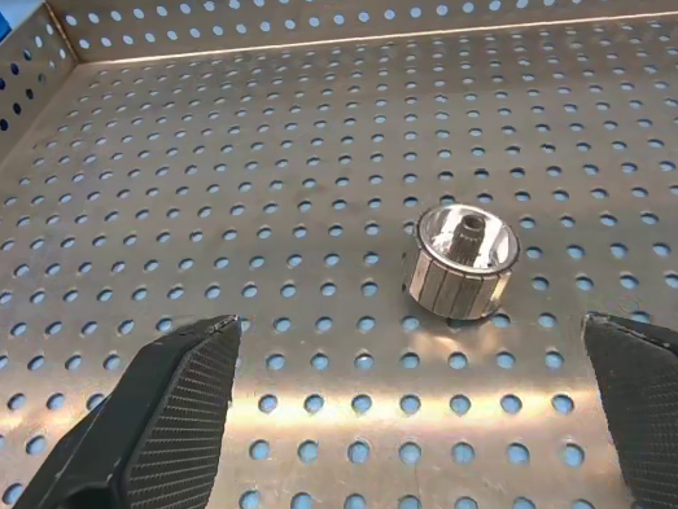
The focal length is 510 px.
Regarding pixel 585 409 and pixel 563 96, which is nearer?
pixel 585 409

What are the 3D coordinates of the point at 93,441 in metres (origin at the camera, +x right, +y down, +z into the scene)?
(-0.029, 0.022, 0.061)

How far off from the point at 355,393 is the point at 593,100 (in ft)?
0.64

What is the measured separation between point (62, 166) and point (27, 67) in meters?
0.08

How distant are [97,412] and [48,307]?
178mm

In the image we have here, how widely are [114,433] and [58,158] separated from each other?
275mm

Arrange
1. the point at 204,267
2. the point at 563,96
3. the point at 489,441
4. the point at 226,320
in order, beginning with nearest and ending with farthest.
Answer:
the point at 226,320
the point at 489,441
the point at 204,267
the point at 563,96

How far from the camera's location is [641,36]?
0.952 ft

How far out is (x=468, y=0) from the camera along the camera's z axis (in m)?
0.31

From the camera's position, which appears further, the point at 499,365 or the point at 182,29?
the point at 182,29

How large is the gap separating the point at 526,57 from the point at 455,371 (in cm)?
20.3

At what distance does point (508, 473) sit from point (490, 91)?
200mm

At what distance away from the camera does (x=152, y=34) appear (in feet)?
1.10

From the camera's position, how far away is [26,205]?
268 mm

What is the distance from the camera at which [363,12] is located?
0.32 metres

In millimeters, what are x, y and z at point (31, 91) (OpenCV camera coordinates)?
(-187, -99, 319)

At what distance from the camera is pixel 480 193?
0.23 meters

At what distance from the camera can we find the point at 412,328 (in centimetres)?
18.7

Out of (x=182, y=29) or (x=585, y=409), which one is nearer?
(x=585, y=409)

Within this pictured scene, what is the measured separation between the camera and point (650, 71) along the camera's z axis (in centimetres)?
27.1

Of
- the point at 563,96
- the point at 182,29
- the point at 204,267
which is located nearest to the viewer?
the point at 204,267

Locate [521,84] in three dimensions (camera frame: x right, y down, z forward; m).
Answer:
(0.098, -0.091, 0.276)

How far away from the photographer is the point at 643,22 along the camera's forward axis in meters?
0.30
